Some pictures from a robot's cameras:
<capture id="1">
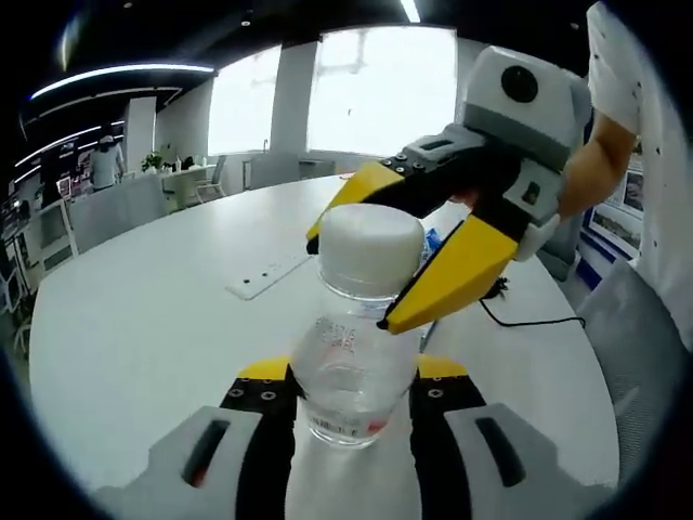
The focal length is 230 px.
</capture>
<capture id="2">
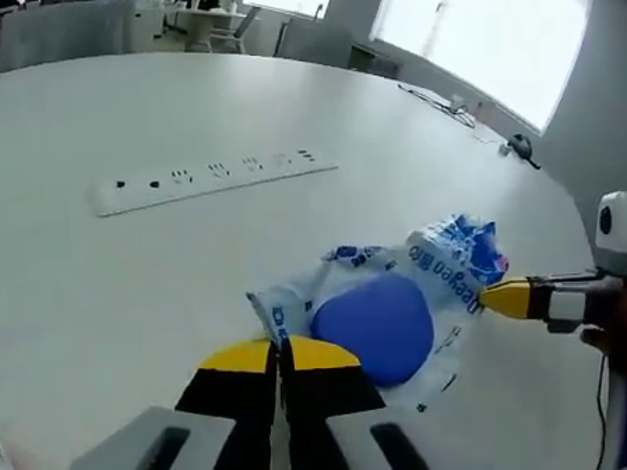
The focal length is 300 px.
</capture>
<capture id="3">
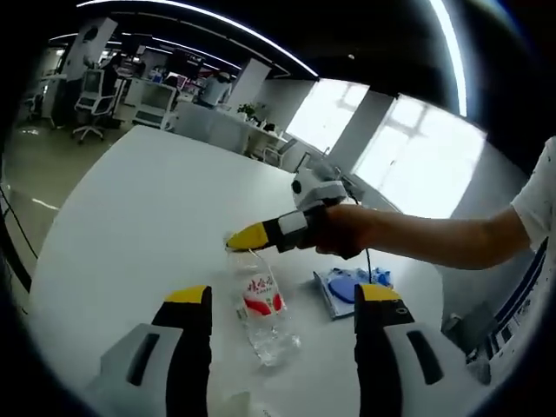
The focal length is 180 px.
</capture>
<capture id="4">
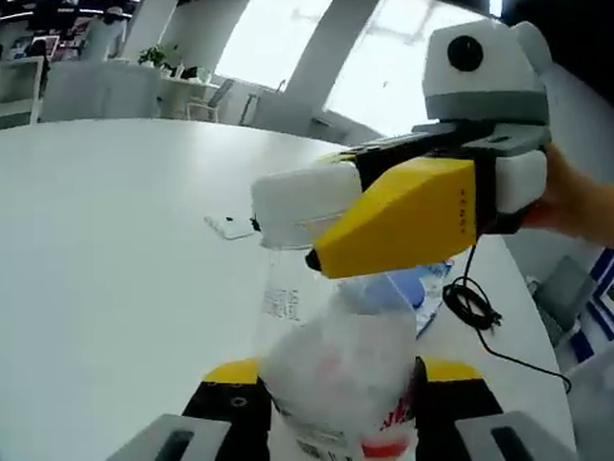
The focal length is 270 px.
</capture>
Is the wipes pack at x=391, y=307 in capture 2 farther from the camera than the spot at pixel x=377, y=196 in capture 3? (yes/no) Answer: no
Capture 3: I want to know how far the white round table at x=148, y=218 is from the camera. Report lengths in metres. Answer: 0.257
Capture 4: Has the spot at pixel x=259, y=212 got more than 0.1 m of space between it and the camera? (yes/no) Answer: no
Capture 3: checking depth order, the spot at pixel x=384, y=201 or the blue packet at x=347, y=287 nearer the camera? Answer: blue packet at x=347, y=287
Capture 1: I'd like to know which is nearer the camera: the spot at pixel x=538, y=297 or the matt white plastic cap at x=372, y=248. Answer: matt white plastic cap at x=372, y=248
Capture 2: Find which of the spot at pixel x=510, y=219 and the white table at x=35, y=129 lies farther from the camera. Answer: spot at pixel x=510, y=219
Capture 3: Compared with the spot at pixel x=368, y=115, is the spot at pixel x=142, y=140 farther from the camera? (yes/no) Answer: no
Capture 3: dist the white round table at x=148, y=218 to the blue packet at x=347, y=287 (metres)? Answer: 0.429
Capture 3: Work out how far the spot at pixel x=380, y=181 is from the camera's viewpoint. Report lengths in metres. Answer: 2.516
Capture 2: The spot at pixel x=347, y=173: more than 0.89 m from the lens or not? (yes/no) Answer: no
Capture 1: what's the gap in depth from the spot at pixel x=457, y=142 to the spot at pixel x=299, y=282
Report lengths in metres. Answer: 0.232
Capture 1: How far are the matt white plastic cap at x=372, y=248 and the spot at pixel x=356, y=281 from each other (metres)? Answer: 0.011
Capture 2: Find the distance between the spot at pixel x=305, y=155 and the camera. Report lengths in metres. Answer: 0.375
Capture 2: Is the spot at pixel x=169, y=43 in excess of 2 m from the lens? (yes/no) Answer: yes
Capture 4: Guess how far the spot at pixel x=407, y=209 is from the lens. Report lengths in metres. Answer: 0.061
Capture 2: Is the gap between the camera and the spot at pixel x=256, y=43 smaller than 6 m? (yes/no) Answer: yes
